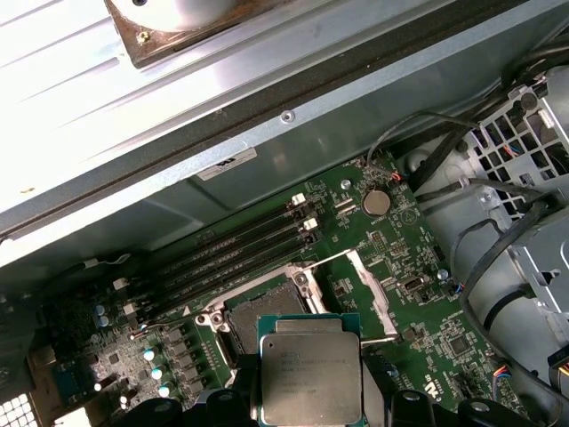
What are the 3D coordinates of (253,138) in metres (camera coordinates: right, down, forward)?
(-0.012, -0.030, 0.132)

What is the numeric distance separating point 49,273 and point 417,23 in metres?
0.239

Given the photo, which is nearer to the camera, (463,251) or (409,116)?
(409,116)

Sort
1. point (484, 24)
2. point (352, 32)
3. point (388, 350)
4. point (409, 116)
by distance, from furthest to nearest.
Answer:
point (352, 32) → point (388, 350) → point (409, 116) → point (484, 24)

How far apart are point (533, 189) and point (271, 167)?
181 millimetres

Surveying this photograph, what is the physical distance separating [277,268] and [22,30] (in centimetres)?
32.0

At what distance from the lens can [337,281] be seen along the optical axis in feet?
0.888

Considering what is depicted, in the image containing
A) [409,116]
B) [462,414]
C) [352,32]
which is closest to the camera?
[462,414]

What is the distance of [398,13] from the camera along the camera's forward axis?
304 mm

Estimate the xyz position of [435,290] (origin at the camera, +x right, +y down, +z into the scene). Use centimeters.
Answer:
(11.5, 5.5, 26.7)

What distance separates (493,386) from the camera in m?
0.251

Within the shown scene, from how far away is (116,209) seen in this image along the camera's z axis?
132 millimetres

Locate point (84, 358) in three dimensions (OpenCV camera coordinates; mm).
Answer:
(-156, 109, 271)

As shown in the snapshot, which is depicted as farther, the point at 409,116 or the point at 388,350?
the point at 388,350

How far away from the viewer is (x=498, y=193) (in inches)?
10.89

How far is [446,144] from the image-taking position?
285mm

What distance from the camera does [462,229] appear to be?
0.936ft

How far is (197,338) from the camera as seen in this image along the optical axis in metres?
0.269

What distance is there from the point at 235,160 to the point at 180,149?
0.040 m

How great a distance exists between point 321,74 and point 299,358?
0.368 feet

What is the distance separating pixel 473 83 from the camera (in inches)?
9.21

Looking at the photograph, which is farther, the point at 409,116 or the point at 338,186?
the point at 338,186

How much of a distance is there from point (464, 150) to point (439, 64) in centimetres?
14.4
